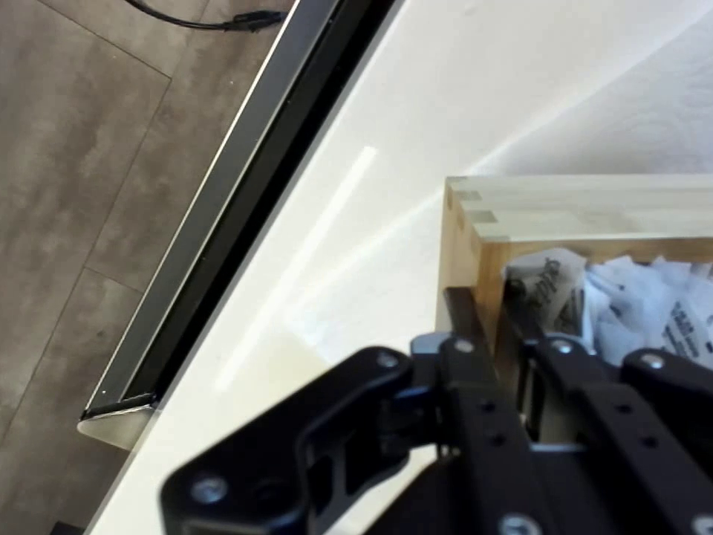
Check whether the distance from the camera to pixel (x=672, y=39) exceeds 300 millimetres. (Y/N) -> N
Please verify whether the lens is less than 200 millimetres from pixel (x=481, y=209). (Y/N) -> Y
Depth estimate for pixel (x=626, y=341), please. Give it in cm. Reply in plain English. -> The camera is separated from pixel (x=626, y=341) by 14.7 centimetres.
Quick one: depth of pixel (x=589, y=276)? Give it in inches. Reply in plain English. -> From the lens, pixel (x=589, y=276) is about 5.9 inches away.
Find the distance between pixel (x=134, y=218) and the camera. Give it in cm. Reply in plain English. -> In camera coordinates, pixel (x=134, y=218) has a depth of 116.9 centimetres.
